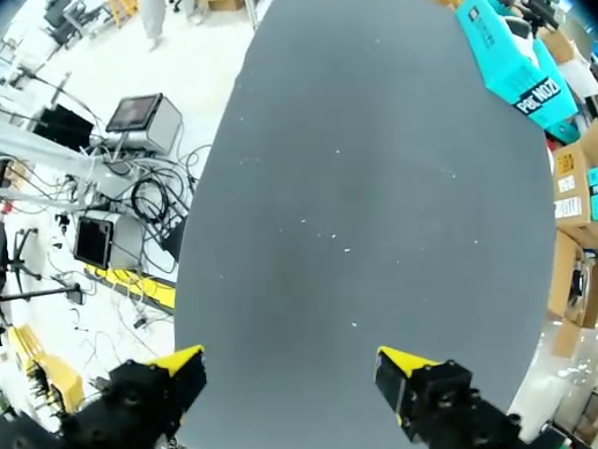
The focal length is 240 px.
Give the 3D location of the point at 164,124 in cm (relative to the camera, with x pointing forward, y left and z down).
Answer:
(91.1, 59.0, -47.5)

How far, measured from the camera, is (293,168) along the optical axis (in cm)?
31.7

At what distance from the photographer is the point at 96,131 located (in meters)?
0.820

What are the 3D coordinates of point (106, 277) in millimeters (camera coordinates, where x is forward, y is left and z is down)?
(1040, 1092, 258)

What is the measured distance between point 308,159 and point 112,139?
1043 mm

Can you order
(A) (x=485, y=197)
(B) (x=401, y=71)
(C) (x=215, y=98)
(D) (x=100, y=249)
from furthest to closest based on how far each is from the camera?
(C) (x=215, y=98)
(D) (x=100, y=249)
(B) (x=401, y=71)
(A) (x=485, y=197)

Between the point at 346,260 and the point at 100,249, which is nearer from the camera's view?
the point at 346,260

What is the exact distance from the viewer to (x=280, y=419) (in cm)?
27.1

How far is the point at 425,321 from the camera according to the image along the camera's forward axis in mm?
288

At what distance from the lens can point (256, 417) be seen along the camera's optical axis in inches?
10.68

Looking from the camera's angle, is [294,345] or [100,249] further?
[100,249]

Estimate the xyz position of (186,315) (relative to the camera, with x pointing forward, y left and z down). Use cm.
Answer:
(29.4, 15.6, 12.3)

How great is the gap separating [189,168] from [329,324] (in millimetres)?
967

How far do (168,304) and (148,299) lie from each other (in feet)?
0.430

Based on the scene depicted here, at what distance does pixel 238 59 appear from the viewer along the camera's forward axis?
3.484 feet

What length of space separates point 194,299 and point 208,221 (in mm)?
108

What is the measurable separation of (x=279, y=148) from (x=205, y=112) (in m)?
0.944

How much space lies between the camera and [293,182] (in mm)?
314

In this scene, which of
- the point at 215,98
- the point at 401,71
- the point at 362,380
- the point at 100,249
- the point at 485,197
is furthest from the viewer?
the point at 215,98

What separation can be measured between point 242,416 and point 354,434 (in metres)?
0.181

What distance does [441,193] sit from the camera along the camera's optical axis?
31.0cm

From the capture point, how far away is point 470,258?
0.298m
